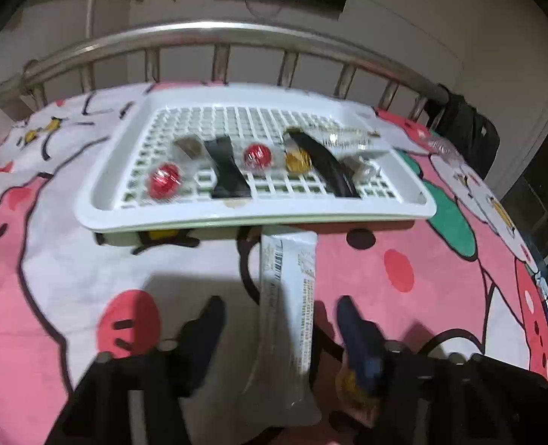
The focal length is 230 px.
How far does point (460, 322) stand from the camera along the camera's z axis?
5.90 inches

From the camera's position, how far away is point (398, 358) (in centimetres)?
6.7

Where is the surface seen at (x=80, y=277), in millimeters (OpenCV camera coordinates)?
(-135, 35, 117)

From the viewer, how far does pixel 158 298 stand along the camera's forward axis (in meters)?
0.125

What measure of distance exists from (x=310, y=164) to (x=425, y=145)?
1.240 ft

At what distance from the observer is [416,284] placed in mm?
170

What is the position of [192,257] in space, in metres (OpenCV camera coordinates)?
(-0.055, 0.023, 0.149)

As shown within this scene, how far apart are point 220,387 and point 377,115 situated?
1.773 ft

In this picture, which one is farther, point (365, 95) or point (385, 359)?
point (365, 95)

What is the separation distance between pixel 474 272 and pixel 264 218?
10.17 inches

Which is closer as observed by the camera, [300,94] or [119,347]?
[119,347]

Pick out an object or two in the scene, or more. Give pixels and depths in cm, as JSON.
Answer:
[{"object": "tray", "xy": [245, 216], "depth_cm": 13.4}]

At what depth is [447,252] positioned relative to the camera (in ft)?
0.675

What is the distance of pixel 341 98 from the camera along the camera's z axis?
45.4cm

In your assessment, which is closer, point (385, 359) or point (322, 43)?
point (385, 359)

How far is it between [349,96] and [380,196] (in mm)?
390

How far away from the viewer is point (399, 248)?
0.633 ft

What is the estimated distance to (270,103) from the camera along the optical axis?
310mm
